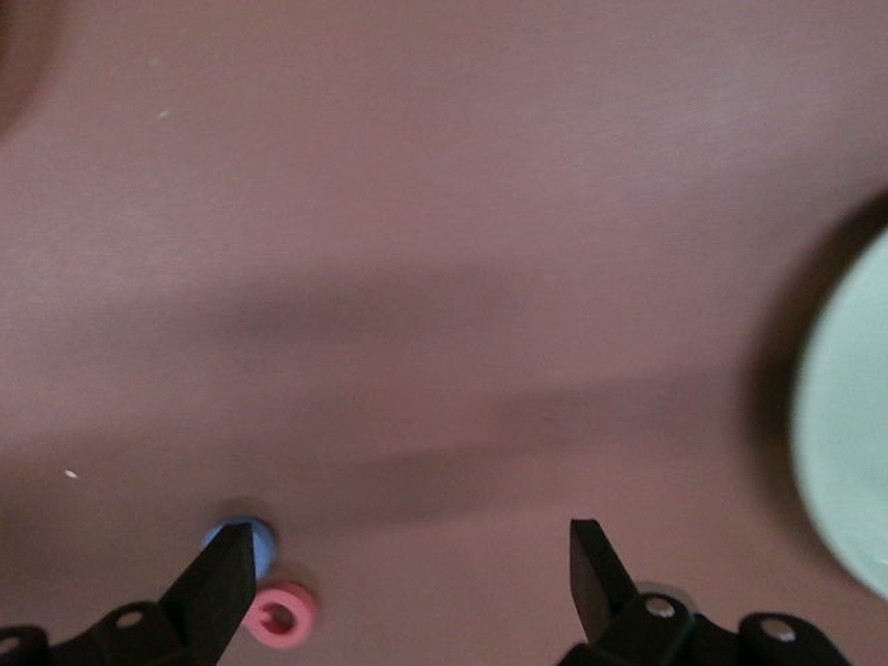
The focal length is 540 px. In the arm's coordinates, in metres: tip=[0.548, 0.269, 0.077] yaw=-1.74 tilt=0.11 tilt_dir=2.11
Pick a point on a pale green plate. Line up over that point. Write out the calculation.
Pale green plate: at (840, 410)
Going straight down, the gripper lands at: (436, 435)
Error right in the picture ≈ 0.170 m
Error up in the picture ≈ 0.015 m
Picture right, in the arm's axes = (cos(yaw), sin(yaw)) = (cos(-1.74), sin(-1.74)) = (-0.168, -0.986)
Picture up, in the arm's axes = (-sin(yaw), cos(yaw)) = (0.986, -0.168)
Move = error right × picture right + error up × picture up = 0.170 × (-0.168, -0.986) + 0.015 × (0.986, -0.168) = (-0.014, -0.170) m
New position = tip + move = (0.548, 0.269) + (-0.014, -0.170) = (0.534, 0.099) m
Distance to move = √((-0.014)² + (-0.170)²) = 0.171 m
Lined up before moving (within 0.02 m)? 0.171 ≥ 0.02, so no
